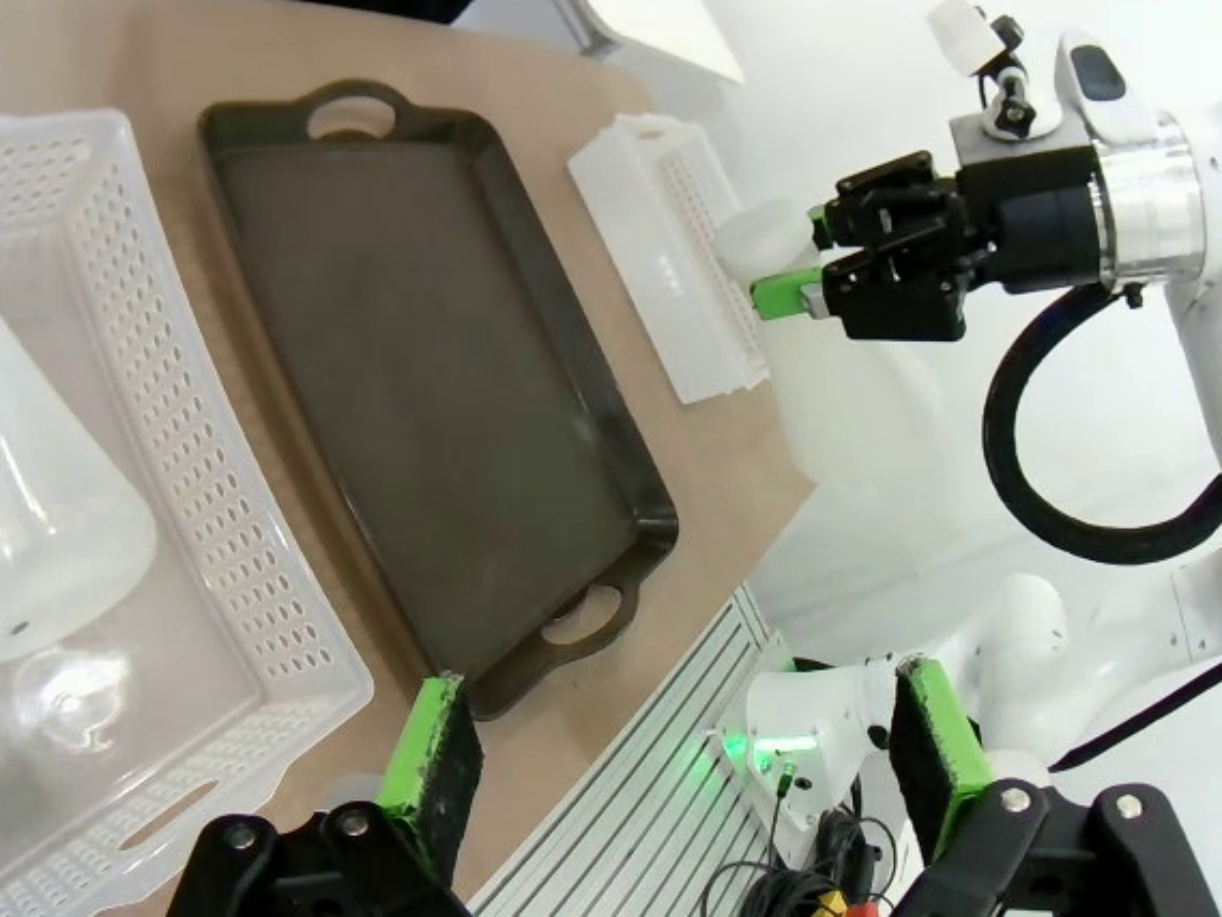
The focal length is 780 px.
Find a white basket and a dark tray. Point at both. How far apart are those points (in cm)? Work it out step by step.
White basket: pixel (688, 299), depth: about 71.7 cm
Dark tray: pixel (477, 439), depth: about 50.9 cm
Offset in the image plane: about 20.0 cm
Depth offset = 71.7 - 50.9 = 20.8 cm
Distance = sqrt(offset in the image plane^2 + depth offset^2) = sqrt(20.0^2 + 20.8^2) = 28.9 cm
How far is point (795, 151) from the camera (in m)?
1.537
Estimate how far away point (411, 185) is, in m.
0.528
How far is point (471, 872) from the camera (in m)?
0.391
